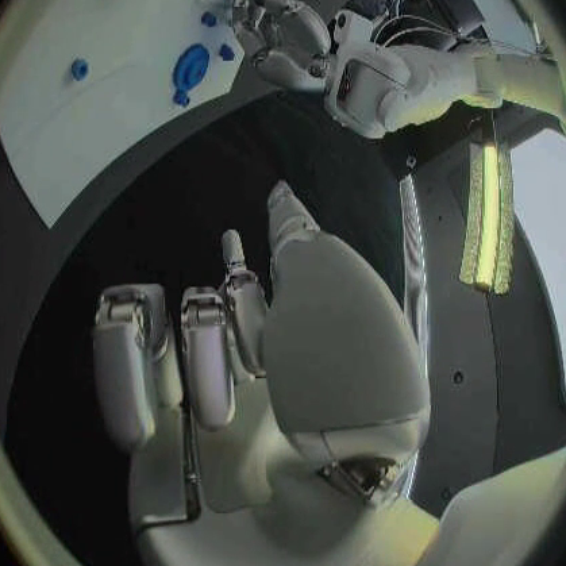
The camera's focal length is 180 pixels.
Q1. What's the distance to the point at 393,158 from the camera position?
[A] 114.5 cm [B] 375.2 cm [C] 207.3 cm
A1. [C] 207.3 cm

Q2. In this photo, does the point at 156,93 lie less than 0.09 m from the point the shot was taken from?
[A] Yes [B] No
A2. [B] No

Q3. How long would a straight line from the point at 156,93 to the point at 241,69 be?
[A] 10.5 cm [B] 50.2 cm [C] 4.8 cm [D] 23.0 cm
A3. [D] 23.0 cm

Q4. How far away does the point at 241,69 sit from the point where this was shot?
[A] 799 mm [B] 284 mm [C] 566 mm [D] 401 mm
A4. [B] 284 mm

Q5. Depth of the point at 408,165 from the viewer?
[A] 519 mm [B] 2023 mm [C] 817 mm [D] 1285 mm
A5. [B] 2023 mm

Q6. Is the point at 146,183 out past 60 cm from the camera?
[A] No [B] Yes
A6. [A] No

